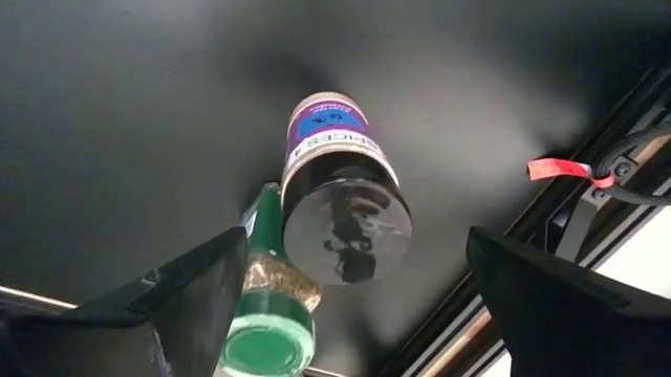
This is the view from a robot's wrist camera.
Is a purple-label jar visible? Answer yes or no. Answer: Yes
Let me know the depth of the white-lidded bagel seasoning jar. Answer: Not in frame
